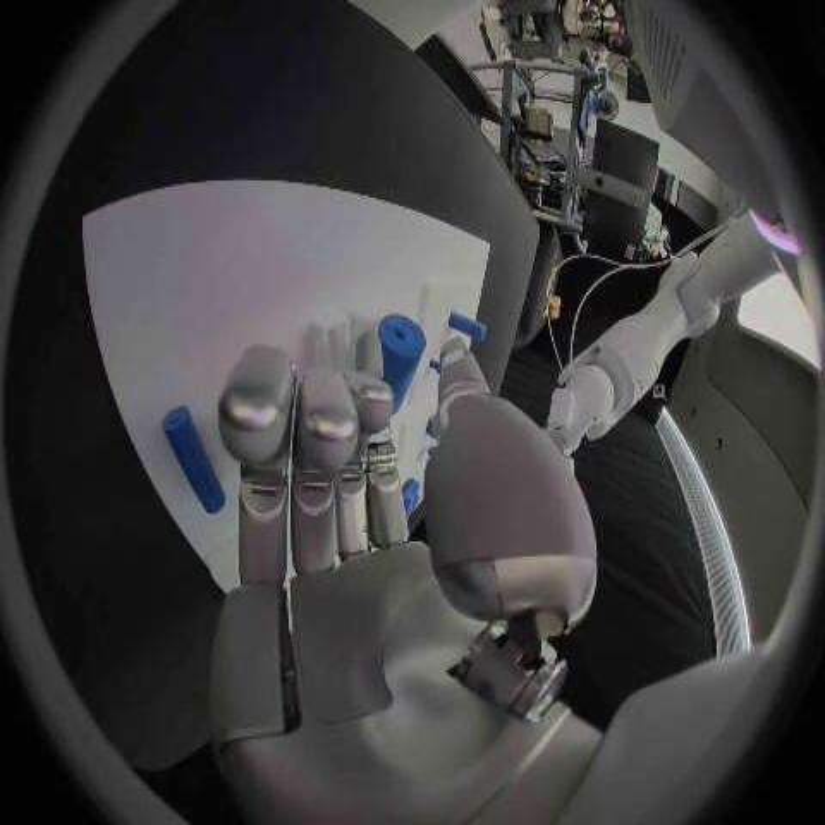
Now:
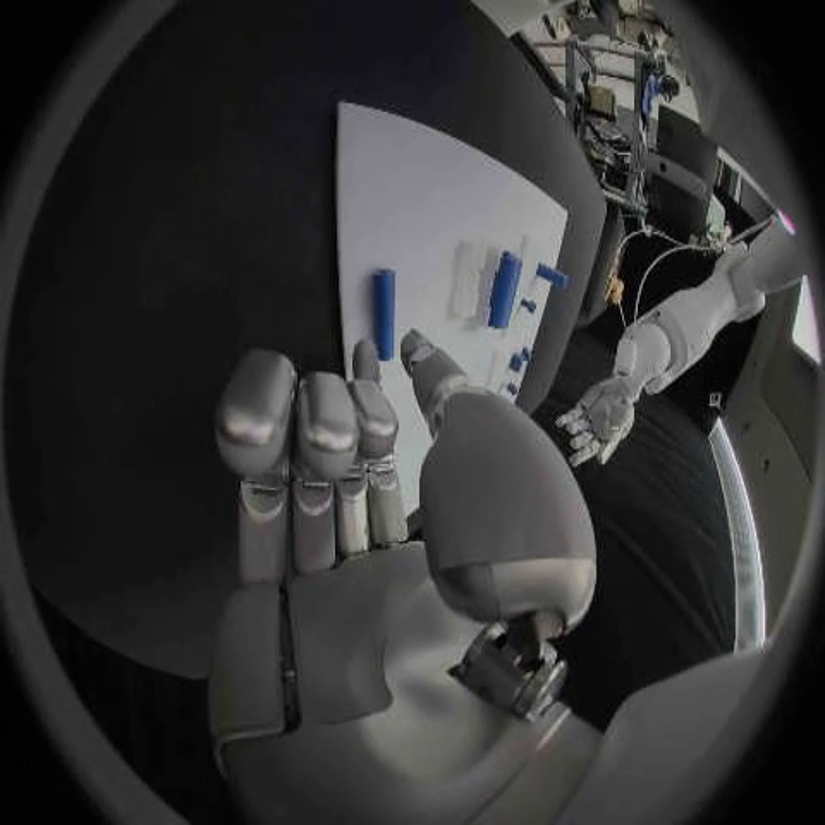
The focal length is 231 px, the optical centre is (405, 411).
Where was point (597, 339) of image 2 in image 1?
[540, 354]
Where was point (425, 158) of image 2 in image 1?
[228, 236]
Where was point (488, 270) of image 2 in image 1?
[369, 347]
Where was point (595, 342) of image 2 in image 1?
[539, 357]
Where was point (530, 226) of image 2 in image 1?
[433, 273]
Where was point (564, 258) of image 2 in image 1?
[489, 295]
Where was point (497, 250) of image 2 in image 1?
[380, 318]
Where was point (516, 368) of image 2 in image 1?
[433, 436]
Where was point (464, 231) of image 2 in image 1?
[316, 312]
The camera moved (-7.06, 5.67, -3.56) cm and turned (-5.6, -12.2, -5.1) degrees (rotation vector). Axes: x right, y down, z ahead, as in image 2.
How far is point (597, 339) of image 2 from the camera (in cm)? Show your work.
In image 1: (540, 354)
Lens distortion: too large to triangulate
Depth ~ 197.1 cm
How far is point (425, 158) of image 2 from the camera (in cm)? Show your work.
In image 1: (228, 236)
Lens distortion: too large to triangulate
Depth ~ 11.9 cm
